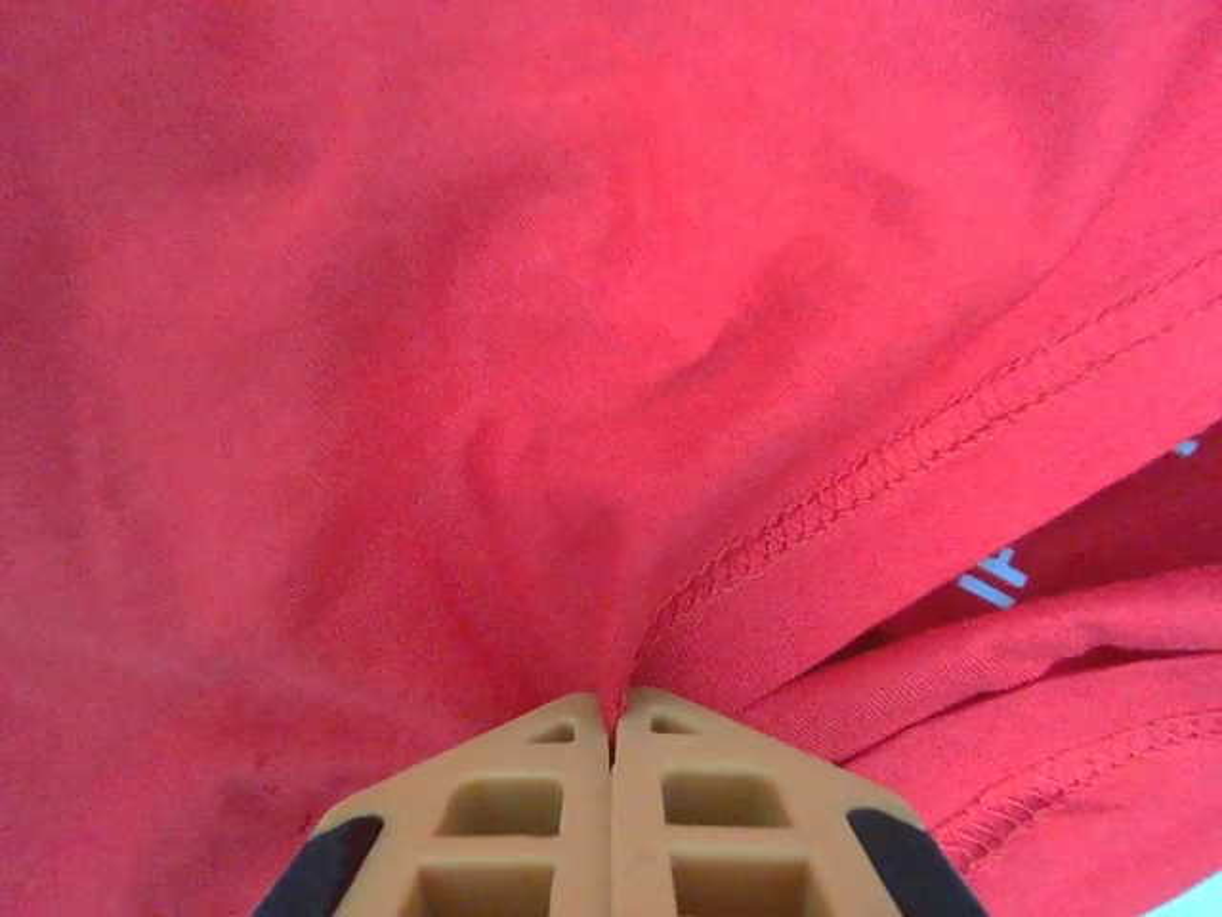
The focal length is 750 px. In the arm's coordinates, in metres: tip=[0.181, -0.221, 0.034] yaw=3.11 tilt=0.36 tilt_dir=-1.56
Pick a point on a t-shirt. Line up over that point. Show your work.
T-shirt: at (478, 344)
Where the gripper would land: (610, 685)
Gap right in the picture: about -0.020 m
Gap up in the picture: about 0.048 m
Picture right, in the arm's axes = (cos(yaw), sin(yaw)) = (cos(3.11), sin(3.11)) = (-1.000, 0.032)
Picture up, in the arm's axes = (-sin(yaw), cos(yaw)) = (-0.032, -1.000)
Move = gap right * picture right + gap up * picture up = -0.020 * (-1.000, 0.032) + 0.048 * (-0.032, -1.000) = (0.018, -0.049) m
New position = tip + move = (0.181, -0.221) + (0.018, -0.049) = (0.199, -0.270) m
Distance to move = sqrt(0.018^2 + (-0.049)^2) = 0.052 m
Lined up before the move (within 0.02 m)? 0.052 >= 0.02, so no
